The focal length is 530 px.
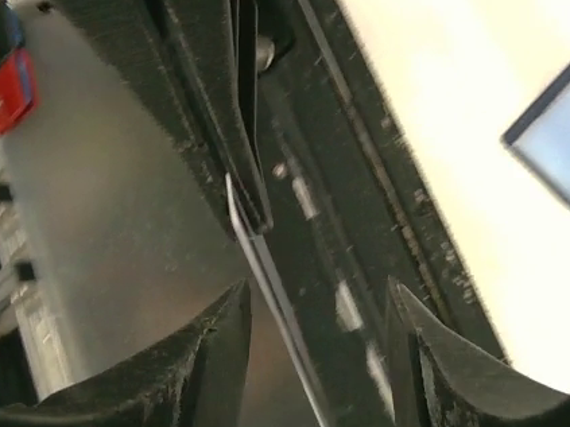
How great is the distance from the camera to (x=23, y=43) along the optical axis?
718 millimetres

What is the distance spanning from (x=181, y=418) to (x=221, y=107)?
0.08m

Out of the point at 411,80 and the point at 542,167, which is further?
the point at 411,80

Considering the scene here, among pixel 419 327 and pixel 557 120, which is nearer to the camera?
pixel 419 327

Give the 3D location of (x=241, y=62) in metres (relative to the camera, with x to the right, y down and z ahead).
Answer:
(-0.013, -0.048, 0.173)

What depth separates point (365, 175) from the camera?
15.85 inches

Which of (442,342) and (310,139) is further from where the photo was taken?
(310,139)

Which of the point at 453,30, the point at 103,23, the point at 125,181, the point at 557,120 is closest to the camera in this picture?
the point at 103,23

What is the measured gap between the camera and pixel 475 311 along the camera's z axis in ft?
1.15

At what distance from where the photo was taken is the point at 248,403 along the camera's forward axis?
491 mm

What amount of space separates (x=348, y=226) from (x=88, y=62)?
39.4 centimetres

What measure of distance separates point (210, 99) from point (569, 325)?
0.28 meters

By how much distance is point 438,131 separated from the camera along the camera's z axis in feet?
1.19

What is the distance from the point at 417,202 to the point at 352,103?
0.09m

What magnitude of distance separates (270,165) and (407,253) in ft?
0.48

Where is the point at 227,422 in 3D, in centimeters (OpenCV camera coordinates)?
(-1.3, 4.7, 12.0)

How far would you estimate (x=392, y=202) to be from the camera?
389mm

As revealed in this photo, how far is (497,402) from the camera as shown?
6.5 centimetres

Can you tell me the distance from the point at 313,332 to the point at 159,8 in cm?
35.3

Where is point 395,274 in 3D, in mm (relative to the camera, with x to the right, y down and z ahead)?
(83, 46, 390)

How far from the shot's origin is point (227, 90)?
0.13 m

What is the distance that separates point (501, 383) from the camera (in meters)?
0.07

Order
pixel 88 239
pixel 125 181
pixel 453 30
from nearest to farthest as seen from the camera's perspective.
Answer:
1. pixel 453 30
2. pixel 125 181
3. pixel 88 239
